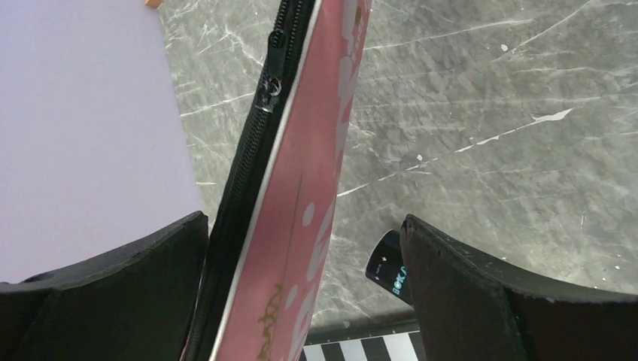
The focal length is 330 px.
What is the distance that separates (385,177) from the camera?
0.419 m

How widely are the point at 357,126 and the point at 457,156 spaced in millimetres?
135

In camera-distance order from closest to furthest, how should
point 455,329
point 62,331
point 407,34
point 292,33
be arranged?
point 62,331
point 455,329
point 292,33
point 407,34

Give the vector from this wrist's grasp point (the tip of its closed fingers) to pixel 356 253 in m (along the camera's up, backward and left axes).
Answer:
(-0.082, -0.302, -0.059)

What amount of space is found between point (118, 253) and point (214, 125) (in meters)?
0.556

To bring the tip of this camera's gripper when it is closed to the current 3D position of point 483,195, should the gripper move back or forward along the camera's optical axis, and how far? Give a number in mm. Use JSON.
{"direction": "forward", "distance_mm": 204}

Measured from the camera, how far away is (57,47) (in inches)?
21.29

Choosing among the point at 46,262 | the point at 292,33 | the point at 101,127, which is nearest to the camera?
the point at 292,33

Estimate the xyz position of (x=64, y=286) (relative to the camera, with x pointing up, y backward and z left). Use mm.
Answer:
(-22, -68, 54)

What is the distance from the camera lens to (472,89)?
35.4cm

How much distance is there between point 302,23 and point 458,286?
0.103 metres

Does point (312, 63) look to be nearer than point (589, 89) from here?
Yes

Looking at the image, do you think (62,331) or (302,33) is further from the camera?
(302,33)

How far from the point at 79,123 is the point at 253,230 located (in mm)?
567

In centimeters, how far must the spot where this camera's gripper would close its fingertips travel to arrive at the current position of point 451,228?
27.9

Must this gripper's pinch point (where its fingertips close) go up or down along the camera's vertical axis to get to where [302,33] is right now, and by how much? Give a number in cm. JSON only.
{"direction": "up", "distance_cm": 7.3}

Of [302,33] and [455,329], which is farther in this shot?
[302,33]

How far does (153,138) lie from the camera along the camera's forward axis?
0.625 meters

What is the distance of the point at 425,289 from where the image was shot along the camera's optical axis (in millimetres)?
113

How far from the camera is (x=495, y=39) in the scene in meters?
0.338

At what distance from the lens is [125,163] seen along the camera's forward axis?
1.867ft

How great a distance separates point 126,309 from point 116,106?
0.622m

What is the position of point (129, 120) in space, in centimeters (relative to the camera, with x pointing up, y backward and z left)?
(11.5, -59.9, 35.0)

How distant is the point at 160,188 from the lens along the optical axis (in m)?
0.605

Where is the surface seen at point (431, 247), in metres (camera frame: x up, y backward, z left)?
(-0.021, -0.107, -0.038)

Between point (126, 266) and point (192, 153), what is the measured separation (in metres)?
0.619

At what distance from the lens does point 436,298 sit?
0.336 ft
